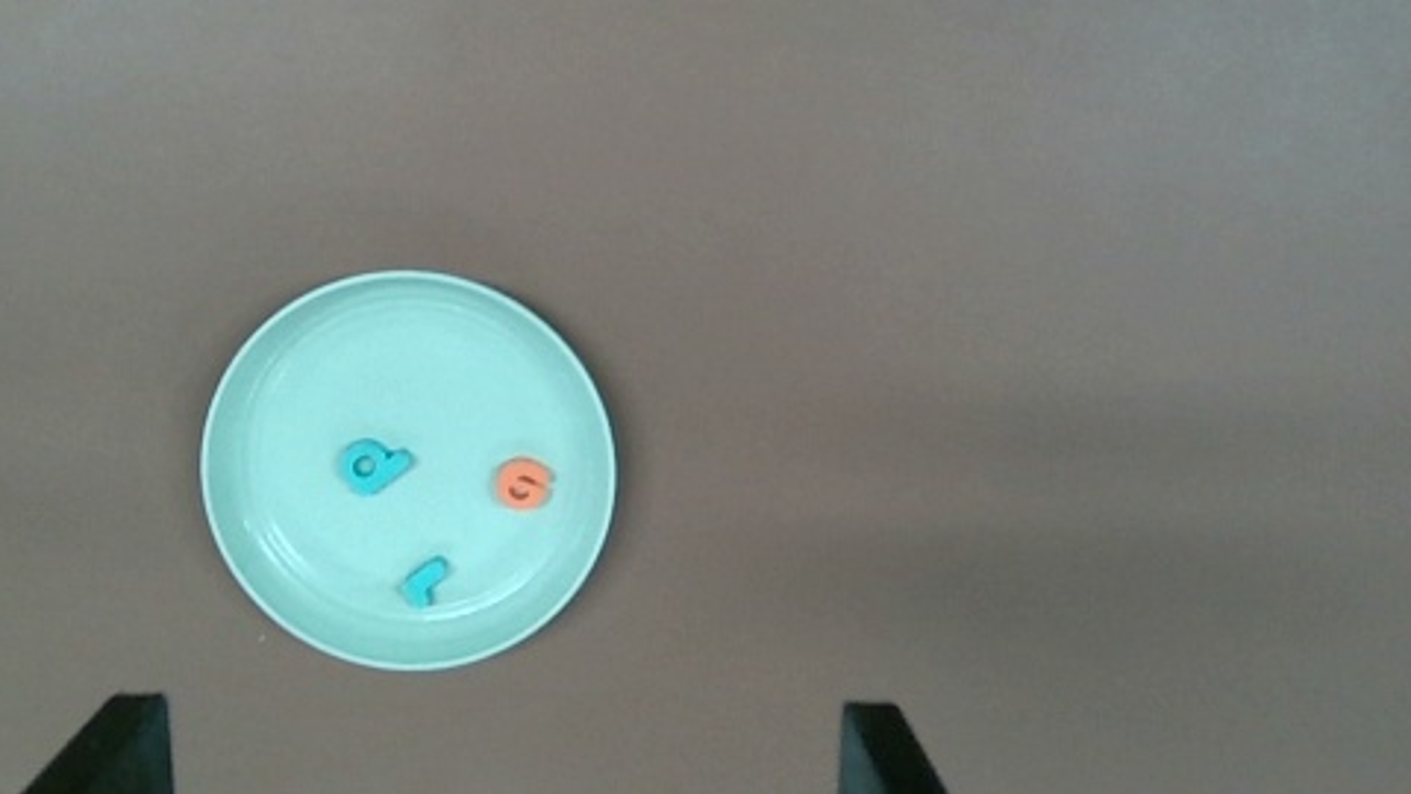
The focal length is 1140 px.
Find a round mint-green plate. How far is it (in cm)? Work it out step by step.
Location: (424, 366)
Edge pixels: (203, 491), (613, 450)
Span in the image = sqrt((613 - 203)^2 + (491 - 450)^2) = 412 px
Physical span ≈ 19.8 cm
Depth = focal length * physical span / span in the image = 1140 * 19.8 / 412 = 54.8 cm
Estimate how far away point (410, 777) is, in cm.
59.7
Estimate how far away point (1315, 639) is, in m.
0.575
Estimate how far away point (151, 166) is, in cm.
54.9
